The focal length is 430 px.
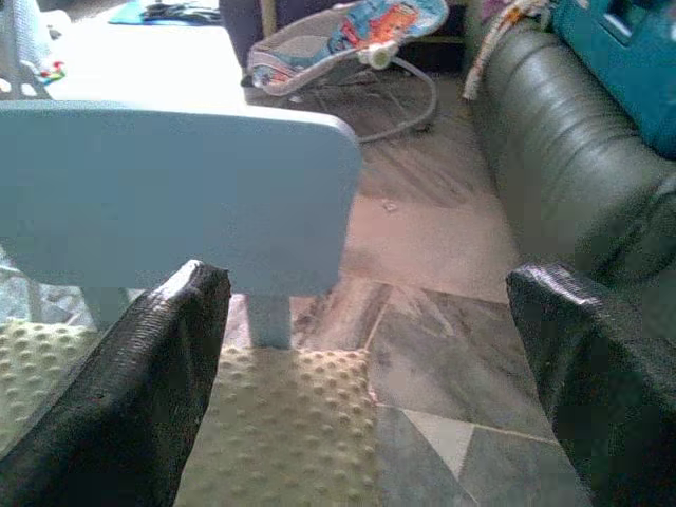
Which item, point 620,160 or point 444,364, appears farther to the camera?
point 444,364

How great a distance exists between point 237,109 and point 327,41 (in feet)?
4.05

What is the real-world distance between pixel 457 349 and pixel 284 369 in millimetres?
558

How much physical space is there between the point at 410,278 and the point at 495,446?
0.40m

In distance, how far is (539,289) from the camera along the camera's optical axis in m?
0.09

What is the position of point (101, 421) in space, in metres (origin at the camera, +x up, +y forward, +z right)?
(-0.022, 0.054, -0.030)

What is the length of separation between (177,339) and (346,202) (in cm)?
30.8

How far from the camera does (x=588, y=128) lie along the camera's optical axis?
0.73m

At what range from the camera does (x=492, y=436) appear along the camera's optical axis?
78.4cm

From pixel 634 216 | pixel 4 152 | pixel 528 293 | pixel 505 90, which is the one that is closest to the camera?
pixel 528 293

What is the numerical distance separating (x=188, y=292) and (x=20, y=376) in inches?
17.93

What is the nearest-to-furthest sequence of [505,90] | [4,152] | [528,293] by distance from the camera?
1. [528,293]
2. [4,152]
3. [505,90]

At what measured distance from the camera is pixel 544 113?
84.0cm

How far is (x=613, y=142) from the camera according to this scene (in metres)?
0.68

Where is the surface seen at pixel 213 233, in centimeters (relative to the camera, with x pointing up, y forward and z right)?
(1.3, 39.6, -11.5)

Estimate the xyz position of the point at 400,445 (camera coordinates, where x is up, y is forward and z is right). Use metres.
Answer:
(-0.357, 0.773, 0.115)

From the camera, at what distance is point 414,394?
0.83 m

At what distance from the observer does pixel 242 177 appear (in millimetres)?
362

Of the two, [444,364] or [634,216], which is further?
[444,364]

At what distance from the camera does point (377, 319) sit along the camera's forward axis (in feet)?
3.10

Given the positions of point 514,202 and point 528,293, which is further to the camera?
point 514,202

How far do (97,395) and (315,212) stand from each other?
32.7cm

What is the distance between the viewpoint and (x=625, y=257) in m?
0.63
